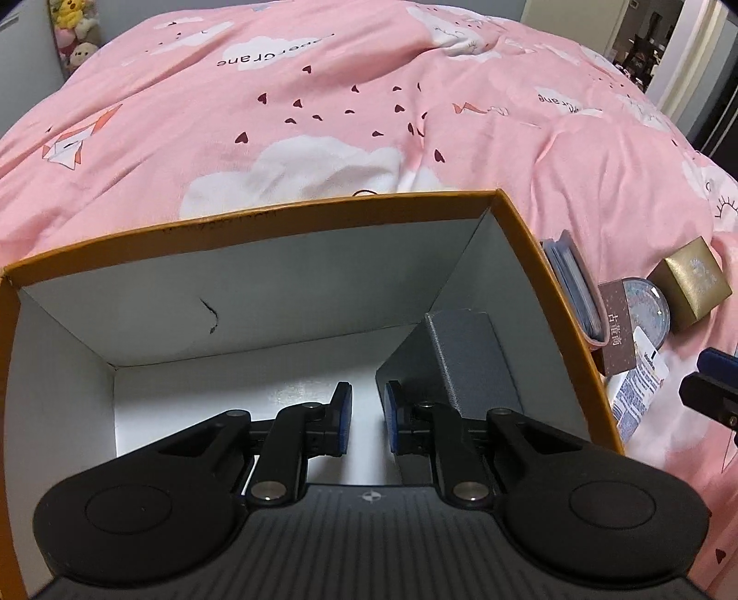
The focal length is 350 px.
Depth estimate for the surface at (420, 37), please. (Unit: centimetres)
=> 43.3 centimetres or so.
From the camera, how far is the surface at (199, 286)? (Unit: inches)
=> It's 5.2 inches away.
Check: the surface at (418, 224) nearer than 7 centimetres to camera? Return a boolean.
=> False
